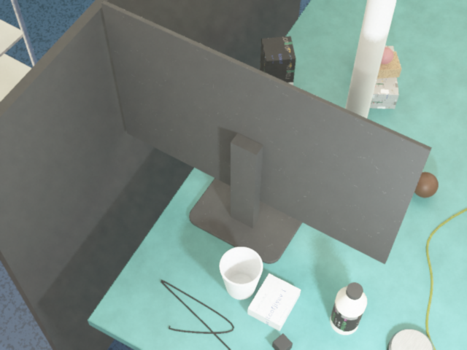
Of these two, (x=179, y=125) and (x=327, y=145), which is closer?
(x=327, y=145)

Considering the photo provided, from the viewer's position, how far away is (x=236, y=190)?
1443 millimetres

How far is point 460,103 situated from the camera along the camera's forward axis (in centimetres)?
173.2

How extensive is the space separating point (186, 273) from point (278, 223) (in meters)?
0.223

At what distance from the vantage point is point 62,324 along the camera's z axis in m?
1.713

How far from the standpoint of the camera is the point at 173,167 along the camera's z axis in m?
1.952

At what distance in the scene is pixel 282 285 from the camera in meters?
1.434

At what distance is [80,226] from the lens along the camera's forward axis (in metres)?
1.580

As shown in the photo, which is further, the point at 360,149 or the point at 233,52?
the point at 233,52

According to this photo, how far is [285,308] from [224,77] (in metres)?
0.478

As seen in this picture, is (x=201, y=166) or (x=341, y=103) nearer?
(x=201, y=166)

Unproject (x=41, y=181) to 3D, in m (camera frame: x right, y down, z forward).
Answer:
(-0.359, 0.012, 1.349)

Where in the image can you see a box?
(273, 302)

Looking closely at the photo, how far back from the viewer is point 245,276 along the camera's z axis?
1471 mm

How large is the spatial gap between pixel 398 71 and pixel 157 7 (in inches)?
23.28

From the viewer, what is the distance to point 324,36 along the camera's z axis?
1854mm

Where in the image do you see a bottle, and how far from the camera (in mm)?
(348, 308), 1318 mm

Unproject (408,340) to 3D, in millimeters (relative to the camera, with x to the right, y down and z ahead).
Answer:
(332, 314, 1365)

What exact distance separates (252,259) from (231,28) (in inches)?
29.40
